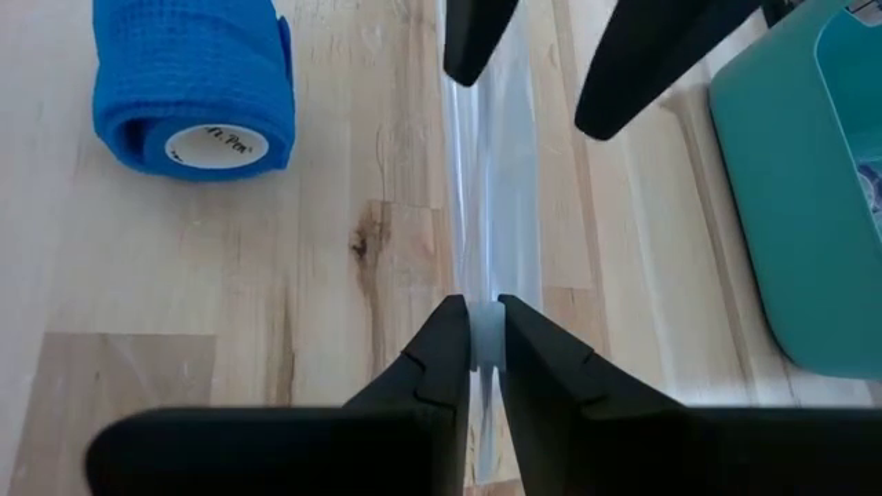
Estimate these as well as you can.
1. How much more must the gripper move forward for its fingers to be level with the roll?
3 cm
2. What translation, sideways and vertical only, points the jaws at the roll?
Left: 8 cm and up: 6 cm
